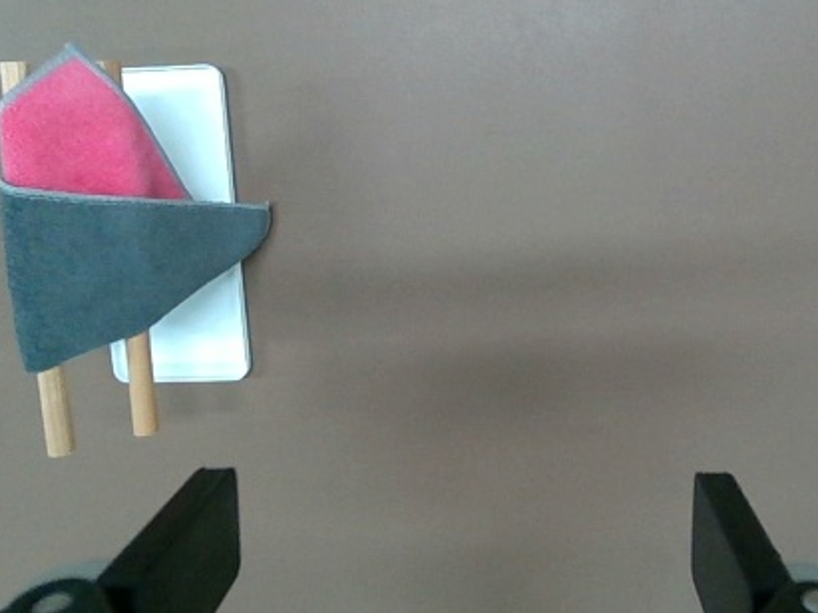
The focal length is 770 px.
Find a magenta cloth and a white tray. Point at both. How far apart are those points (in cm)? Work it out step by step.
Magenta cloth: pixel (76, 136), depth ≈ 45.0 cm
White tray: pixel (200, 341), depth ≈ 58.8 cm
Offset across the image ≈ 14.7 cm
Depth offset = 58.8 - 45.0 = 13.8 cm
Distance = sqrt(offset across the image^2 + depth offset^2) = sqrt(14.7^2 + 13.8^2) = 20.2 cm
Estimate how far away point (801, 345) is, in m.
0.571
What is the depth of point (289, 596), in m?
0.619
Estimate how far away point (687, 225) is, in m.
0.563
